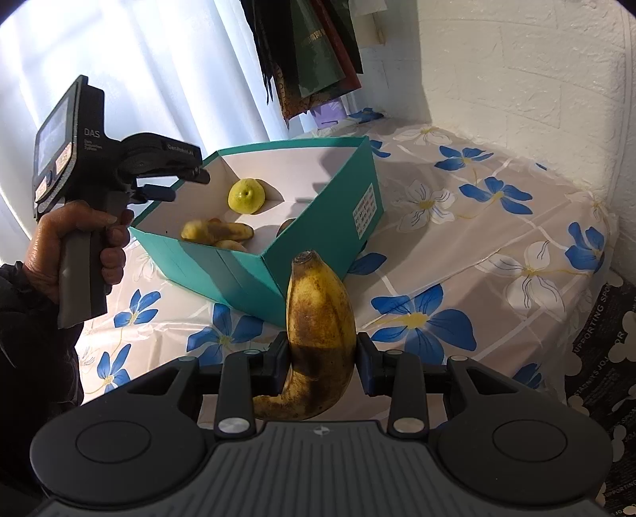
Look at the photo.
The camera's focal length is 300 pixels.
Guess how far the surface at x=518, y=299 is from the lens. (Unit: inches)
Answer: 9.5 inches.
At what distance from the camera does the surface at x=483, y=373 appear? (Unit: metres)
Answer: 0.075 metres.
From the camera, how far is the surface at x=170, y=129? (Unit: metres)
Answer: 0.557 metres.
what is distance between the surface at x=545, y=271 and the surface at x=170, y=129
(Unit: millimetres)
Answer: 730 millimetres.
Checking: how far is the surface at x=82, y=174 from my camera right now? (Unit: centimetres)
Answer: 15.9 centimetres.
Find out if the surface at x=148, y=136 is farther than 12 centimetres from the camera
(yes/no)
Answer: Yes.
